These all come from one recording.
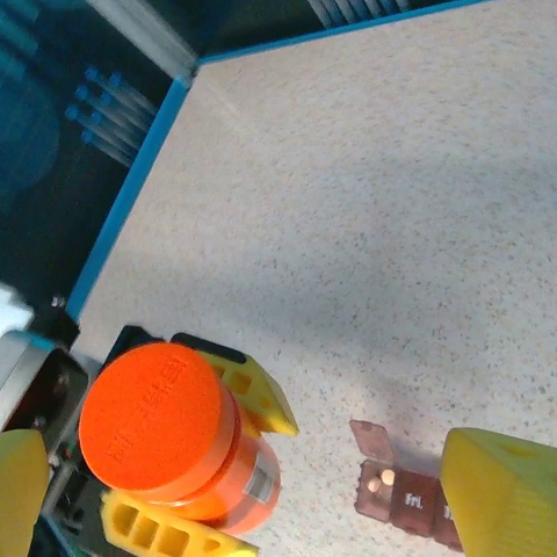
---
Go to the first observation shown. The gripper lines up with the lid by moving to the left.
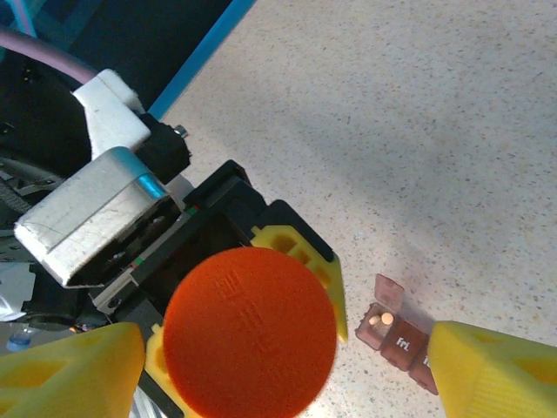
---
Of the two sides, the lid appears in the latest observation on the right.
